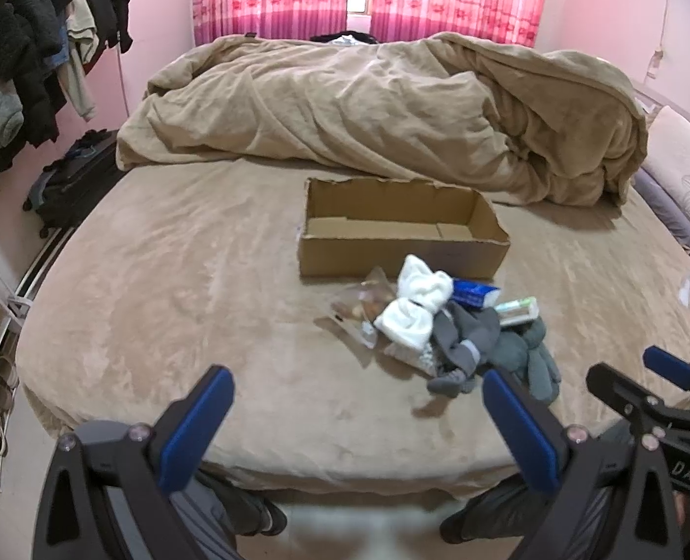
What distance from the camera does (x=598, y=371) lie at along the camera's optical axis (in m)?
0.12

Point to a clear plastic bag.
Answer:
[353, 307]

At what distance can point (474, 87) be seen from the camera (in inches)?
16.67

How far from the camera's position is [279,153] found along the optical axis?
20.82 inches

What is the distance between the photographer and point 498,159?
0.48 meters

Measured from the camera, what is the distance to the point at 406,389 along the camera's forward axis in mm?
283

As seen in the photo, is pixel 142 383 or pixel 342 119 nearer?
pixel 142 383

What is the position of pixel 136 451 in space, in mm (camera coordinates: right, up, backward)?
(-57, -46, -58)

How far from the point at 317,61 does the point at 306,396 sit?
695 millimetres

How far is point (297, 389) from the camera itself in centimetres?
27.8

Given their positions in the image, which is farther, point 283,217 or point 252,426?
point 283,217

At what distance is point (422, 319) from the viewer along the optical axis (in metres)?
0.26

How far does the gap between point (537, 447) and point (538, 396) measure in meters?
0.25

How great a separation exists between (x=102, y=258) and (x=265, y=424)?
365mm

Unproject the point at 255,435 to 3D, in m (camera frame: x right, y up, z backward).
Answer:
(-0.086, -0.145, -0.249)

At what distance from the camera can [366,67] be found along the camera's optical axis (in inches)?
21.43

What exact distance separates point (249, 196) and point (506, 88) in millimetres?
519
